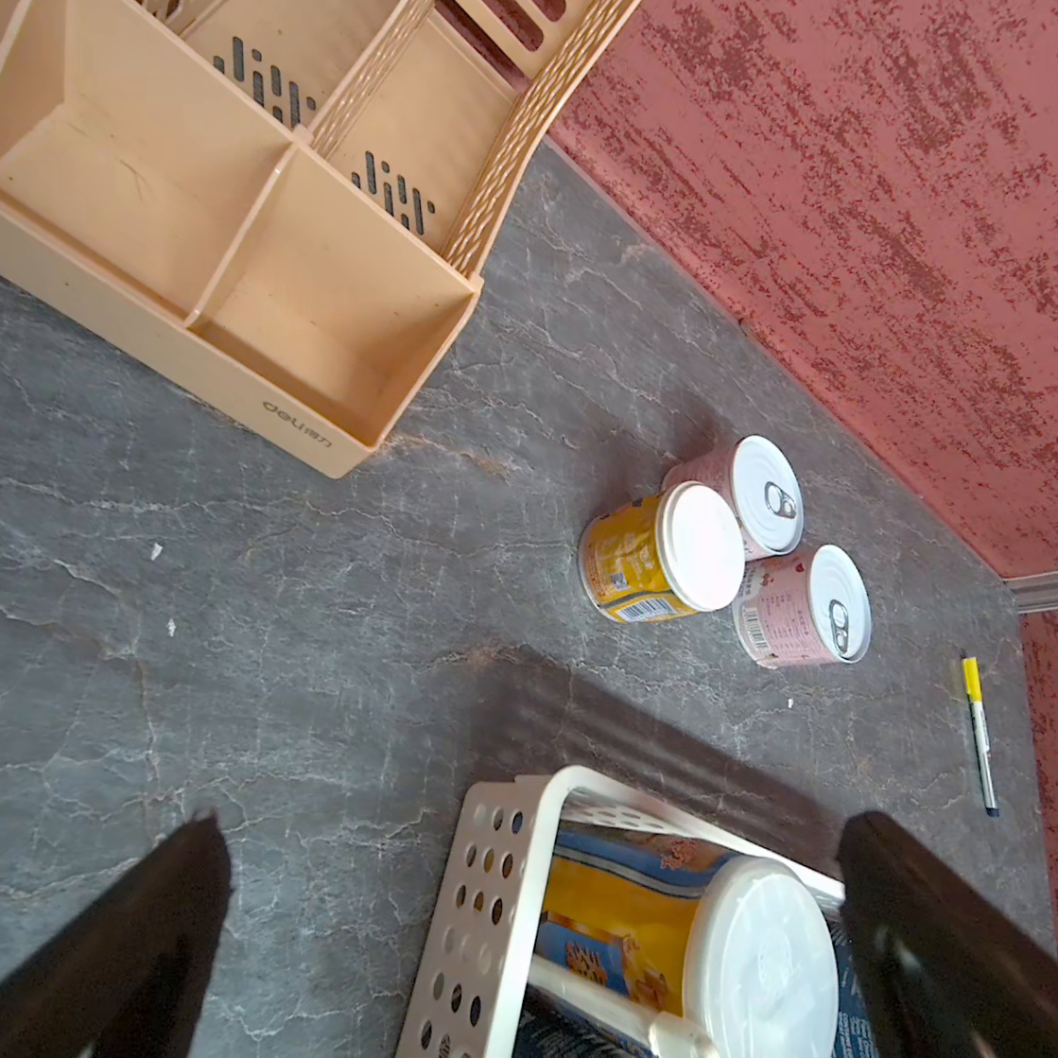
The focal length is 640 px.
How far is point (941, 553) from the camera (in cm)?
70.6
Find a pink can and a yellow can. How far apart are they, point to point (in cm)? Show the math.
Pink can: pixel (801, 611), depth ≈ 42.3 cm
Yellow can: pixel (663, 551), depth ≈ 33.3 cm
Difference across the image ≈ 11.9 cm
Depth difference = 42.3 - 33.3 = 9.0 cm
Straight-line distance = sqrt(difference across the image^2 + depth difference^2) = sqrt(11.9^2 + 9.0^2) = 14.9 cm
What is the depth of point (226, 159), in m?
0.243
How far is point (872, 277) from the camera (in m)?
0.539
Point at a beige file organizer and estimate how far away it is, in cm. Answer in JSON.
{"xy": [196, 122], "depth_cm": 23.4}
